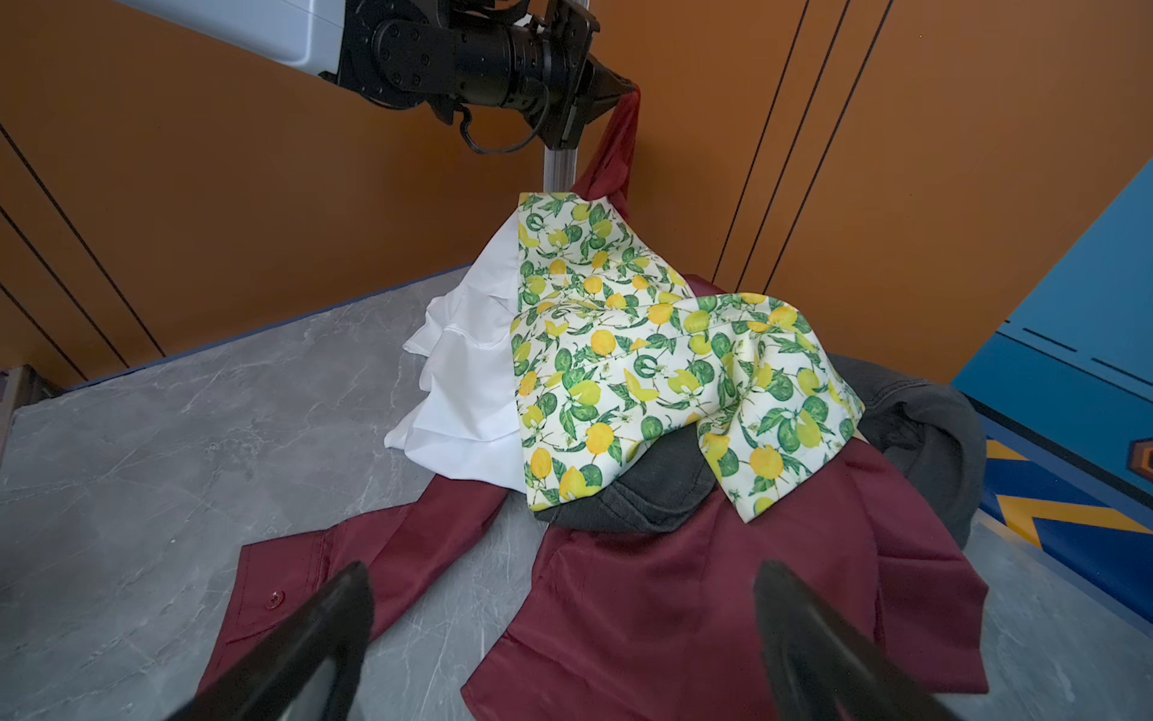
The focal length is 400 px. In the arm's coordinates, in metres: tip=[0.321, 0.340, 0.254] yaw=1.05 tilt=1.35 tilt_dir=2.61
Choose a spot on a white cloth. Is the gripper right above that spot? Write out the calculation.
White cloth: pixel (458, 434)
Spot straight below the gripper: below the picture
Offset right in the picture ≈ -0.076 m
Offset up in the picture ≈ 0.188 m
Picture right, in the arm's axes = (cos(yaw), sin(yaw)) = (cos(1.05), sin(1.05)) = (0.498, 0.867)
Picture up, in the arm's axes = (-sin(yaw), cos(yaw)) = (-0.867, 0.498)
Move = offset right · picture right + offset up · picture up = -0.076 · (0.498, 0.867) + 0.188 · (-0.867, 0.498) = (-0.201, 0.028) m
Target = tip + move = (0.321, 0.340) + (-0.201, 0.028) = (0.120, 0.368) m
Length of the move = √((-0.201)² + 0.028²) = 0.203 m
Lined up (within 0.02 m)? 0.203 ≥ 0.02, so no
